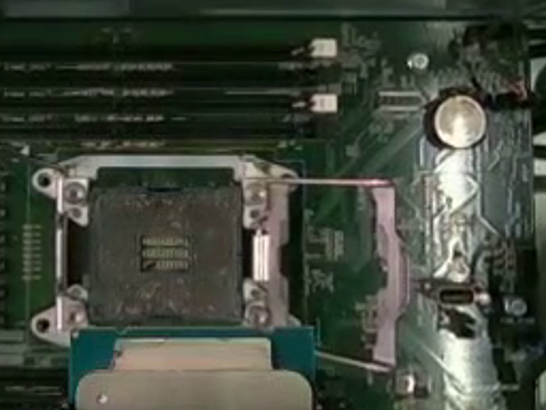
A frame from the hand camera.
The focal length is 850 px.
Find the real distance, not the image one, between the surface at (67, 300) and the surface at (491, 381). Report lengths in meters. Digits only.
0.165
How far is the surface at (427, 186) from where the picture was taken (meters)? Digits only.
0.342
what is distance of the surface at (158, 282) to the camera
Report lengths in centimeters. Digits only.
32.6
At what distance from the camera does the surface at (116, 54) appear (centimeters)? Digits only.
32.2
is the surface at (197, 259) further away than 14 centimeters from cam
Yes.
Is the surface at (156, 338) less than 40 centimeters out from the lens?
Yes.
